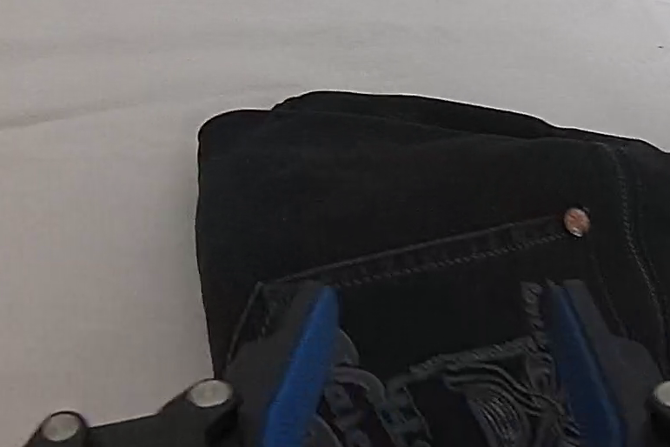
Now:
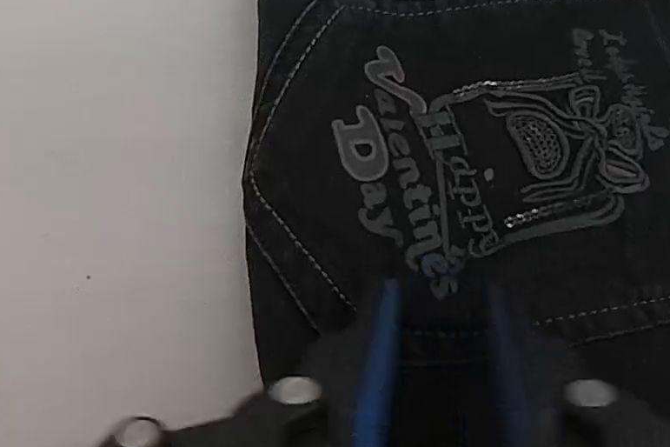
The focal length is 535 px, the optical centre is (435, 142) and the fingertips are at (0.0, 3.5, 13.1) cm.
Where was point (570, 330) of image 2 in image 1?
out of view
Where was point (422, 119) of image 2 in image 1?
[381, 404]
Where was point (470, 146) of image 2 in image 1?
[432, 427]
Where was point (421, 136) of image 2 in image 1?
[382, 422]
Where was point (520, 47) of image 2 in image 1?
[472, 314]
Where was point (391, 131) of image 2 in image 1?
[348, 429]
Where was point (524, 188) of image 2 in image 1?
out of view
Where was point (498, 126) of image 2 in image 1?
[458, 402]
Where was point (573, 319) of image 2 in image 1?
out of view
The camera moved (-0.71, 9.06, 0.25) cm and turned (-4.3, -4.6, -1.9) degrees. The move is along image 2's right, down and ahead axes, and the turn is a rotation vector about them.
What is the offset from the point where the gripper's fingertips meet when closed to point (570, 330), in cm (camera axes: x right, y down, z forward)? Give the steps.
Same point in image 1: out of view, so can't triangulate
Depth: about 14.1 cm
Right of the camera: about 3.8 cm
Down from the camera: about 5.3 cm
Offset = (right, down, depth) - fingertips = (3.8, 5.3, 14.1) - (0.0, 3.5, 13.1) = (3.8, 1.8, 1.0) cm
Between the fingers? no
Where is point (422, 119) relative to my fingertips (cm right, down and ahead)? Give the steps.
Same point in image 1: (381, 404)
Lens distortion: too large to triangulate
Depth: about 16.4 cm
Right of the camera = (x - centre x) * depth / focal length = (422 - 435) * 16.4 / 535 = -0.4 cm
Down from the camera = (y - centre y) * depth / focal length = (119 - 142) * 16.4 / 535 = -0.7 cm
Offset = (right, down, depth) - fingertips = (-0.4, -0.7, 16.4) - (0.0, 3.5, 13.1) = (-0.4, -4.2, 3.3) cm
Between the fingers? no
